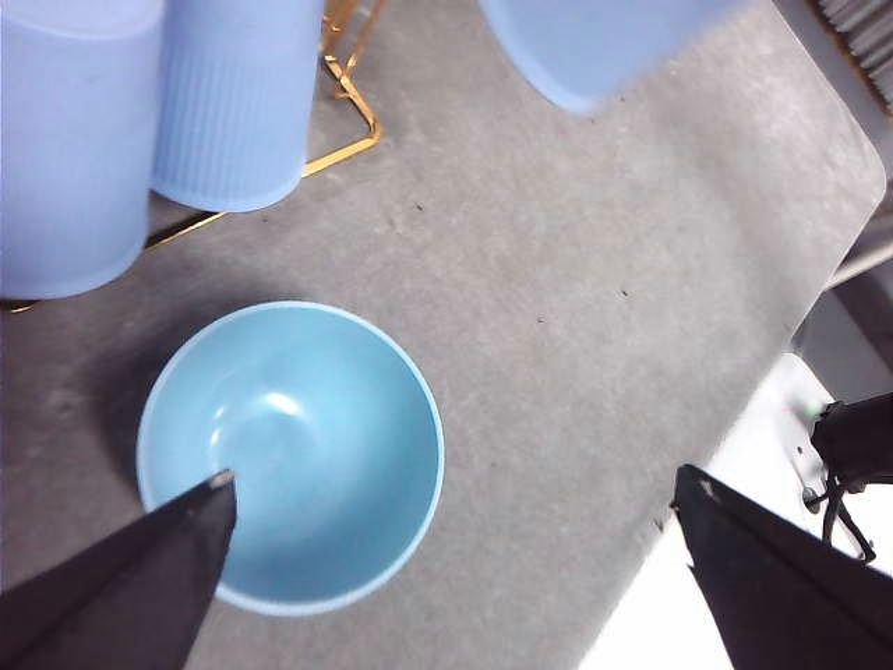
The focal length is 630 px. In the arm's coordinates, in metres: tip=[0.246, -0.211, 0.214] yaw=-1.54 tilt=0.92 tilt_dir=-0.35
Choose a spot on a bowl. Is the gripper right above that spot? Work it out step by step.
Bowl: at (296, 397)
Where the gripper would land: (286, 577)
Offset right in the picture: about -0.002 m
Offset up in the picture: about 0.080 m
Picture right, in the arm's axes = (cos(yaw), sin(yaw)) = (cos(-1.54), sin(-1.54)) = (0.031, -1.000)
Picture up, in the arm's axes = (-sin(yaw), cos(yaw)) = (1.000, 0.031)
Move = offset right * picture right + offset up * picture up = -0.002 * (0.031, -1.000) + 0.080 * (1.000, 0.031) = (0.080, 0.004) m
New position = tip + move = (0.246, -0.211) + (0.080, 0.004) = (0.326, -0.207) m
Distance to move = sqrt(0.080^2 + 0.004^2) = 0.080 m
Lined up (within 0.02 m)? 0.080 >= 0.02, so no
